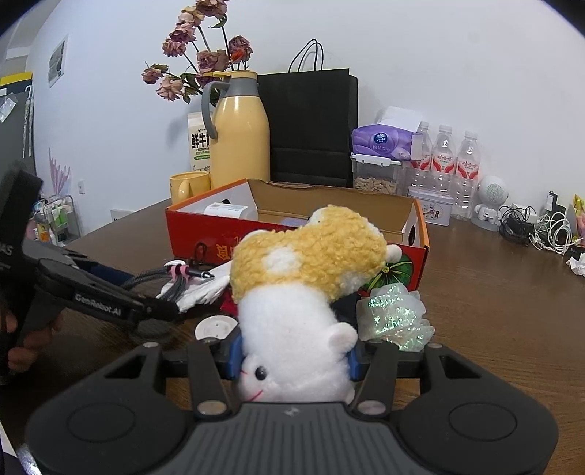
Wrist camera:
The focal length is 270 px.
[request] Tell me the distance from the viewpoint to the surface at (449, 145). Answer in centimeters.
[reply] 54.1 cm
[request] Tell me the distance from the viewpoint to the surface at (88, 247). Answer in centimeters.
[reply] 40.7 cm
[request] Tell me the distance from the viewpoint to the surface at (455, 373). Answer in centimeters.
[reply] 7.2 cm
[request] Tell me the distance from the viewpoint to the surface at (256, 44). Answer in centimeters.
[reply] 61.2 cm
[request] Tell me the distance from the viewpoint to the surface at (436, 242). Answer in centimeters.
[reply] 44.3 cm
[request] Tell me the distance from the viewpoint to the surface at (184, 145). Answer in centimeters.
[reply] 86.5 cm
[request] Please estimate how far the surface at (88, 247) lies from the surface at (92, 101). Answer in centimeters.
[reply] 120.4 cm
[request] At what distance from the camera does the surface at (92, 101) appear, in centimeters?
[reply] 95.0 cm
